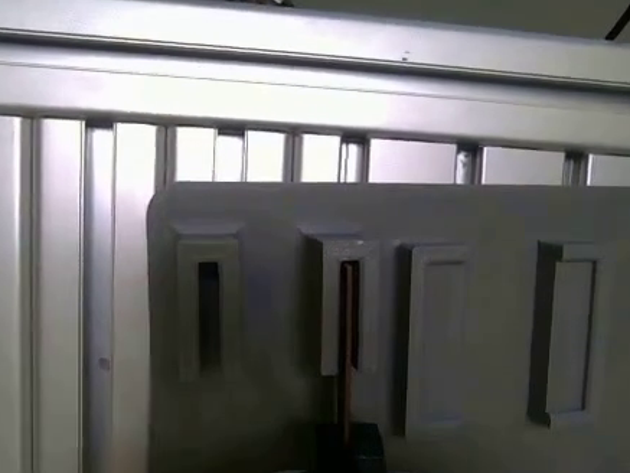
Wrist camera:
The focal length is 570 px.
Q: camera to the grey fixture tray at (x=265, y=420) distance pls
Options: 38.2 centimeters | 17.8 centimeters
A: 17.8 centimeters
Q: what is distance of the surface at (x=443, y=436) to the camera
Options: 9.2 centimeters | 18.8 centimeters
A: 18.8 centimeters
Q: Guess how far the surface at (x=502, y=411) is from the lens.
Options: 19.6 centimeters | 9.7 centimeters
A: 19.6 centimeters
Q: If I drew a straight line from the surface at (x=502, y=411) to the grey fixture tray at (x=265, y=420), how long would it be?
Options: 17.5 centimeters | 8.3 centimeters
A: 8.3 centimeters
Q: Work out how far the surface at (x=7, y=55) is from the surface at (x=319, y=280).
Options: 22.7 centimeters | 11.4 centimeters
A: 11.4 centimeters
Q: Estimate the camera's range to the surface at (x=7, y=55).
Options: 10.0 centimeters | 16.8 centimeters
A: 16.8 centimeters
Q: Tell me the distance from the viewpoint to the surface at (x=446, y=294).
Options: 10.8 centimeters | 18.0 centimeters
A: 18.0 centimeters
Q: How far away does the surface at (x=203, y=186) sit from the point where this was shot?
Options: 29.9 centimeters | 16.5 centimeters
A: 16.5 centimeters
